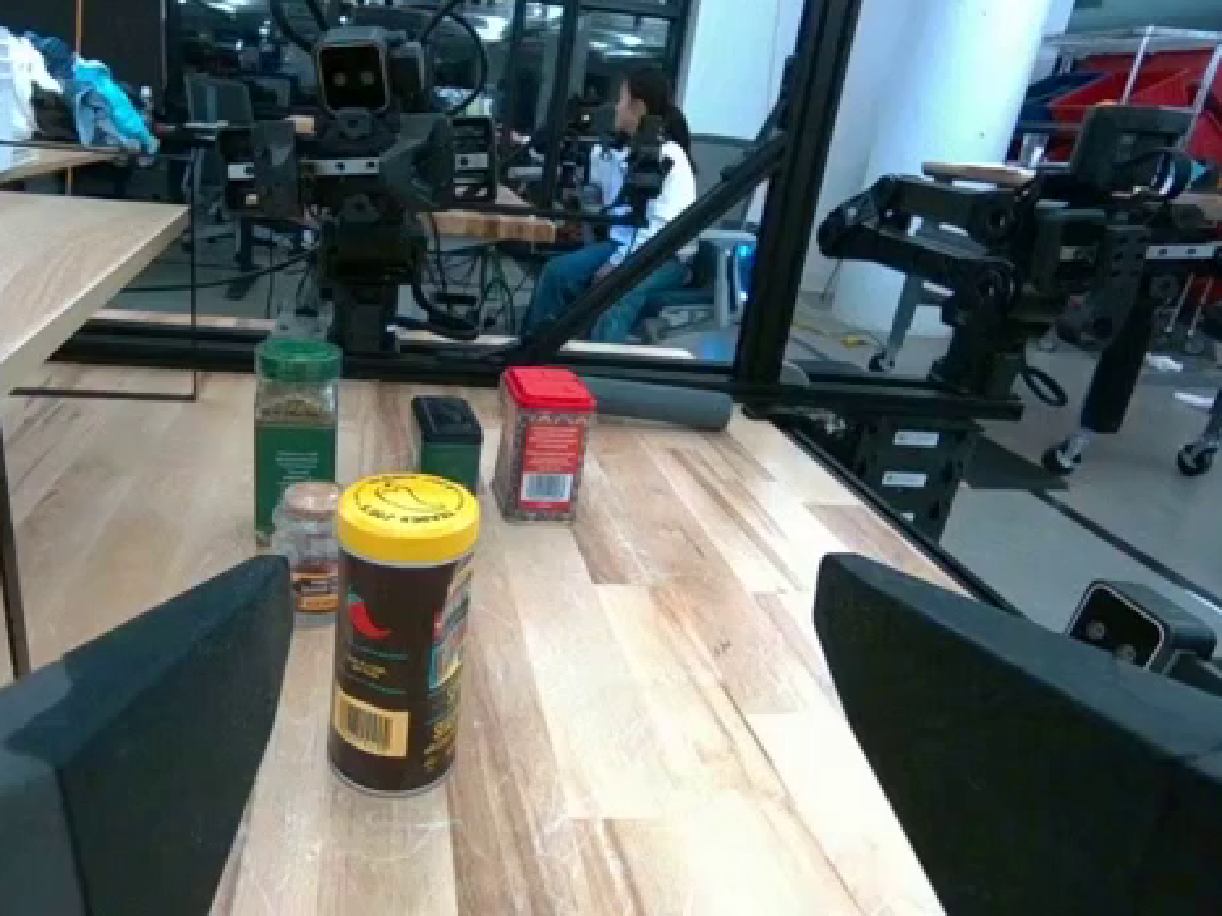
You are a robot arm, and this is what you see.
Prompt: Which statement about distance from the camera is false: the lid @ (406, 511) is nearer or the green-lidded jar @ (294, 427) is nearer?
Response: the green-lidded jar is nearer

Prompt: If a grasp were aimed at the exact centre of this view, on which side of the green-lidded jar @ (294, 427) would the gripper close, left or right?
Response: right

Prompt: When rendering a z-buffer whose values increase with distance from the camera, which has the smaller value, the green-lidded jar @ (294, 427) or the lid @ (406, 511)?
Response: the lid

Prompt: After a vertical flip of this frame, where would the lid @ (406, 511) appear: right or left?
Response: left

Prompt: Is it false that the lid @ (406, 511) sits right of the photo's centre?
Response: yes

